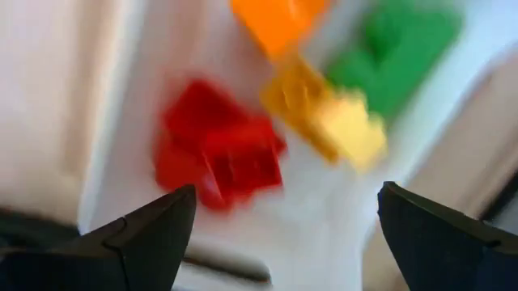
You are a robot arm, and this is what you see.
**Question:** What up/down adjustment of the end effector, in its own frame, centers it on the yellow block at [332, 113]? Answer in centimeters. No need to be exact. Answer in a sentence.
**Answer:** The up/down move of the end effector in its own frame that lines it up with the yellow block at [332, 113] is 3 cm up.

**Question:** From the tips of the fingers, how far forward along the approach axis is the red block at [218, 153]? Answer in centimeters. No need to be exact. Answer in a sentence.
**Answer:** The forward distance from the fingertips along the gripper's axis to the red block at [218, 153] is 3 cm.

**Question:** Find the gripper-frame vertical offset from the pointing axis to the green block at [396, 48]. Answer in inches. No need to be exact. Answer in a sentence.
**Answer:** The TCP, moving up or down in the gripper frame to center on the green block at [396, 48], needs to go 2 in up.

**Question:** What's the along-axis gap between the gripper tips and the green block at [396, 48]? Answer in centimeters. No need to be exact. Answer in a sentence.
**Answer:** For the fingertips to be even with the green block at [396, 48], the arm must advance 4 cm.

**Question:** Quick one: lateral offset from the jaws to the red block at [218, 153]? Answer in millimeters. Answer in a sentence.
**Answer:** Seen from the wrist camera, the red block at [218, 153] is offset from the fingertips by 33 mm left.

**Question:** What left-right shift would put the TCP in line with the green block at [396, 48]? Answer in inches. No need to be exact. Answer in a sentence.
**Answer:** The side offset from the fingertips to the green block at [396, 48] works out to 2 in right.

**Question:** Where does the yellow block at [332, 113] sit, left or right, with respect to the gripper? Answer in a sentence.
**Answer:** In this image, the yellow block at [332, 113] sits on the gripper's right.

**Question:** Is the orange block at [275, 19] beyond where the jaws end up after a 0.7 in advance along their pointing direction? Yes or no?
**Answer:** No.

